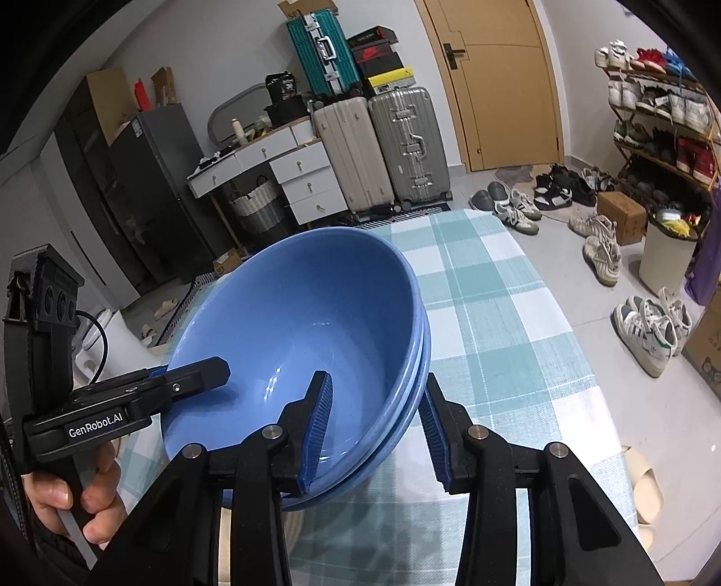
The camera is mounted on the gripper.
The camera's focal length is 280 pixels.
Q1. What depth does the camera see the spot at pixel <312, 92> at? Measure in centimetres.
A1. 120

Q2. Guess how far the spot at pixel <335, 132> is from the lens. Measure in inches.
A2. 51

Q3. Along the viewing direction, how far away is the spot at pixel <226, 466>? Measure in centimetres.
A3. 6

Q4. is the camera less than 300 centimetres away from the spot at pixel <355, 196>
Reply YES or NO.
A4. YES

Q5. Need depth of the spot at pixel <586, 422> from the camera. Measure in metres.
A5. 0.18

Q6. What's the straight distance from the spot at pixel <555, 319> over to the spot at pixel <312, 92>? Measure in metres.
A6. 1.68

